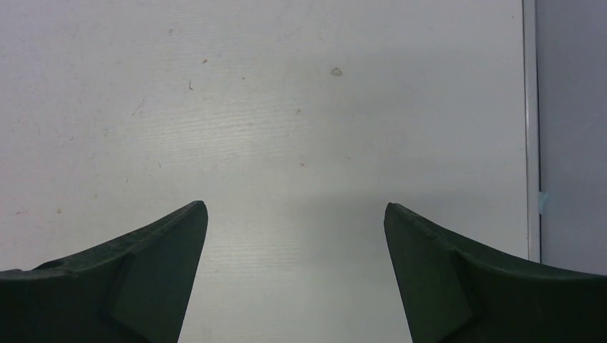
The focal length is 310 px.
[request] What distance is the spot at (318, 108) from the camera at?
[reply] 309 mm
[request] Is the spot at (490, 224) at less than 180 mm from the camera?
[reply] No
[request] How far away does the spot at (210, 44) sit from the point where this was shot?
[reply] 310 mm
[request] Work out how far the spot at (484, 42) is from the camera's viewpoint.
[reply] 300 mm
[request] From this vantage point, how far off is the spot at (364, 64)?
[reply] 305 mm
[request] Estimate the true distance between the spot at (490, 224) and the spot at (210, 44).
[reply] 333 mm
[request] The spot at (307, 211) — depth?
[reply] 314 mm
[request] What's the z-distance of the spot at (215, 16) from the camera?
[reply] 308 mm
